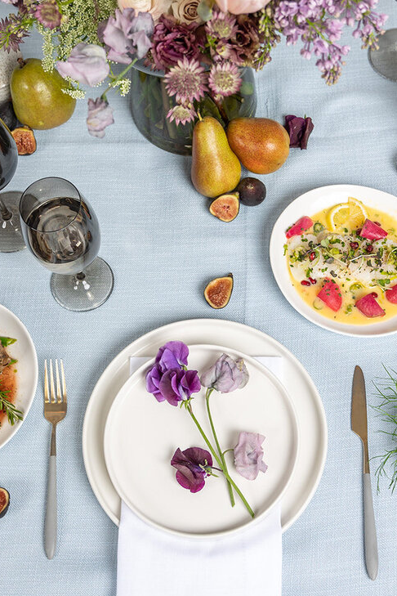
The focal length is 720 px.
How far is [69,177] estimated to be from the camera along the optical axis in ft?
4.37

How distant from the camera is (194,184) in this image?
1281mm

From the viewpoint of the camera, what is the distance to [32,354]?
3.89 feet

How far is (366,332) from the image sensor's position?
1.20 metres

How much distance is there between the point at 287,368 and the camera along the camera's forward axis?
1.18 m

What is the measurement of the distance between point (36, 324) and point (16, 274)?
10 cm

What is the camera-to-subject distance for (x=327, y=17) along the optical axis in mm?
1000

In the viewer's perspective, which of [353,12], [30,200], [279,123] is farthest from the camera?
[279,123]

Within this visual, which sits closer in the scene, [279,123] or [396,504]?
[396,504]

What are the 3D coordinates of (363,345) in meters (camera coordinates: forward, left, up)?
(1.20, -0.28, -0.08)

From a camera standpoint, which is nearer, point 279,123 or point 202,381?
point 202,381

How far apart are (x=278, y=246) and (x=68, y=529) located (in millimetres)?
578

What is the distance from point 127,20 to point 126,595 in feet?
2.62

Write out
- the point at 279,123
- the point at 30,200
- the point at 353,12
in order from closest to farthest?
1. the point at 353,12
2. the point at 30,200
3. the point at 279,123

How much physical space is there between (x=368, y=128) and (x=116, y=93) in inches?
18.9

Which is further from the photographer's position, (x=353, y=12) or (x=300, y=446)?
(x=300, y=446)

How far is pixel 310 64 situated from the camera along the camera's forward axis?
54.7 inches

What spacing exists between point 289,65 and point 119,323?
0.60m

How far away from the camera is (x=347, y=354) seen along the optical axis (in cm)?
120

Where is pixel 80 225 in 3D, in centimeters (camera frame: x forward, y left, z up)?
(107, 18, 11)

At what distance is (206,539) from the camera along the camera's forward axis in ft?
3.44

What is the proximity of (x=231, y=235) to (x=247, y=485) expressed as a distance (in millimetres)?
443

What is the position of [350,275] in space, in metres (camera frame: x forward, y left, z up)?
(1.24, -0.26, 0.04)
